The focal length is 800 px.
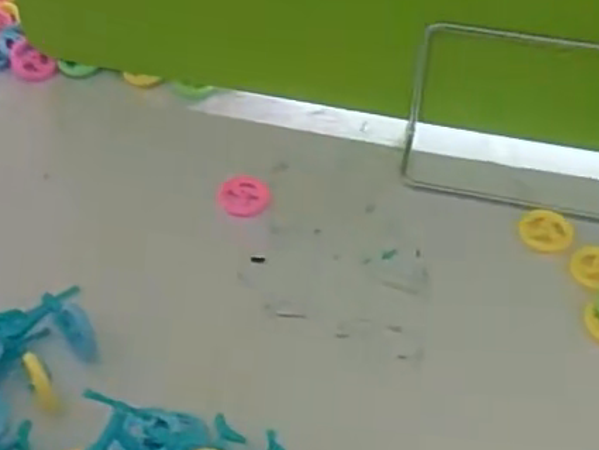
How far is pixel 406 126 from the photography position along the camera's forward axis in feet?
1.682

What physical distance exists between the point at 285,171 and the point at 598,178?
7.42 inches

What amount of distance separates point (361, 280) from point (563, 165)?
14.9cm

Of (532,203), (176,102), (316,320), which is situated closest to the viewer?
(316,320)

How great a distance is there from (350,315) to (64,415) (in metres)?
0.151

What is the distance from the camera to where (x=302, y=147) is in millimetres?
498

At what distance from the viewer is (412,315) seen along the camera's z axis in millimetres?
422

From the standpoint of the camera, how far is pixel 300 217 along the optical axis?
1.520ft

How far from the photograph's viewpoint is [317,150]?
1.630ft

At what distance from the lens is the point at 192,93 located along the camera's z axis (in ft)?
1.734

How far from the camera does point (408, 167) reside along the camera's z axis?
0.488 meters

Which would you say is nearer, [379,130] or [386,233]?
[386,233]

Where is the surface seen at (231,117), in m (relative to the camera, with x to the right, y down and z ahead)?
(-0.044, -0.070, 0.514)

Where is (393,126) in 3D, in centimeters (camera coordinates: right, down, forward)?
(6.1, -6.4, 51.5)

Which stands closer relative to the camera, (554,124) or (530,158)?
(530,158)

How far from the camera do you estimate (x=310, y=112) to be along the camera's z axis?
524 mm

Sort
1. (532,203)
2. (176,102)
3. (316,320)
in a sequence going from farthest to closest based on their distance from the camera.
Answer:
1. (176,102)
2. (532,203)
3. (316,320)

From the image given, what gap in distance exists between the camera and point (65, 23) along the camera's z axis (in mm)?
512

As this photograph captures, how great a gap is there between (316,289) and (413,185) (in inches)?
3.71

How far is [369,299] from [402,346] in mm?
34

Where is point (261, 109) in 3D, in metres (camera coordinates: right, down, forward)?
(-0.025, -0.076, 0.522)

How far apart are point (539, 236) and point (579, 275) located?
0.031 m

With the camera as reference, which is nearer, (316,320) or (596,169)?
(316,320)
